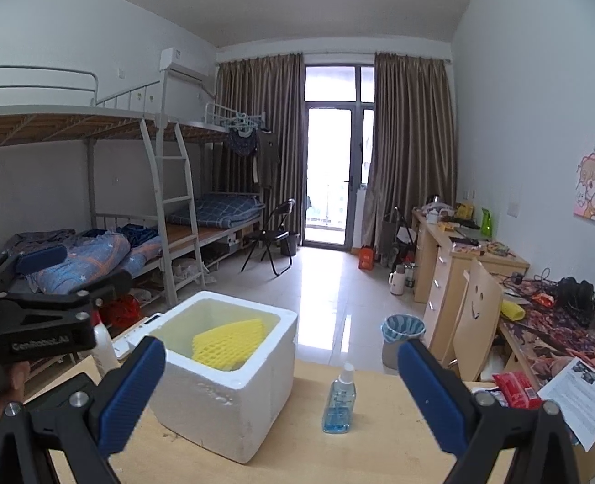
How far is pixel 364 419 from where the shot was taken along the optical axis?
37.5 cm

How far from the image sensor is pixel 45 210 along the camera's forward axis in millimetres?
1618

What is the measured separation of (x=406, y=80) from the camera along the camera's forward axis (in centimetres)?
296.0

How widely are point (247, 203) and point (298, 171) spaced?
0.814 metres

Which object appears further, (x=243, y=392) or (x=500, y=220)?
(x=500, y=220)

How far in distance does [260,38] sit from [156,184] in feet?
10.353

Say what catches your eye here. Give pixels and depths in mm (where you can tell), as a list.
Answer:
- blue spray bottle (339, 399): 331 mm
- foam net (230, 339)
- foam box (234, 399): 242 mm

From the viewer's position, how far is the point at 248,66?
3467 mm

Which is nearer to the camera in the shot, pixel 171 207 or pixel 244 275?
pixel 244 275

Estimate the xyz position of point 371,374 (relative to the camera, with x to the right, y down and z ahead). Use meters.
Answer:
(0.145, 0.252, 0.485)

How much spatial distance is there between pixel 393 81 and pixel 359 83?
494 millimetres

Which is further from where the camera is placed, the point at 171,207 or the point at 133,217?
the point at 171,207

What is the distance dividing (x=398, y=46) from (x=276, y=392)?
406.5cm

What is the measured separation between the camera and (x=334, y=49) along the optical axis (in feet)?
10.367

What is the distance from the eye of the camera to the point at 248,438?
0.882 ft

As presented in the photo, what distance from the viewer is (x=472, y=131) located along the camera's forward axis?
2.393m

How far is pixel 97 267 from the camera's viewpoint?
1.202m

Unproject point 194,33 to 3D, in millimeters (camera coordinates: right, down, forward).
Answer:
(-1385, -3000, 2955)
